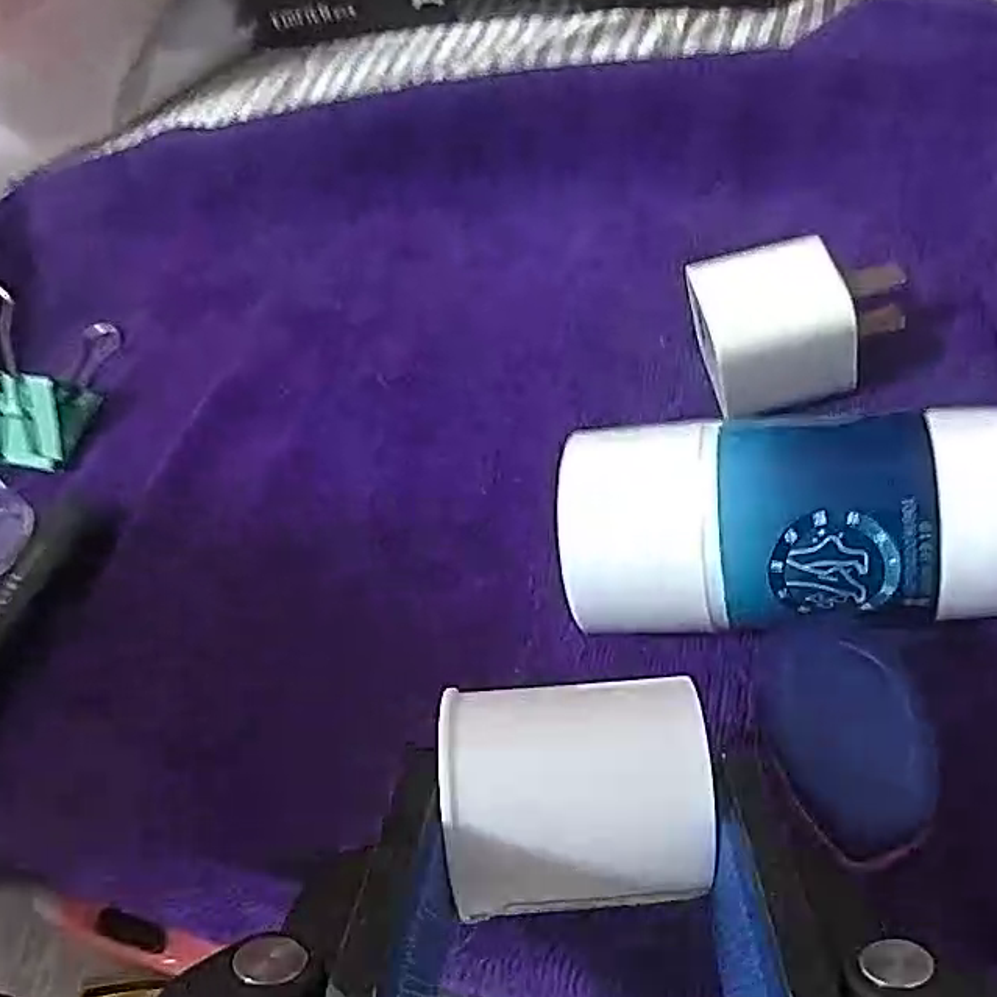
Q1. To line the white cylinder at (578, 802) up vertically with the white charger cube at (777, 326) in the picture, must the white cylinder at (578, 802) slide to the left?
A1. No

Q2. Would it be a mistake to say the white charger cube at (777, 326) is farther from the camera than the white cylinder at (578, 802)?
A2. No

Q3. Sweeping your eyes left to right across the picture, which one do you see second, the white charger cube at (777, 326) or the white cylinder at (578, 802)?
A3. The white charger cube

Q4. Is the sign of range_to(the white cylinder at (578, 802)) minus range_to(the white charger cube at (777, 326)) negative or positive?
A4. Negative

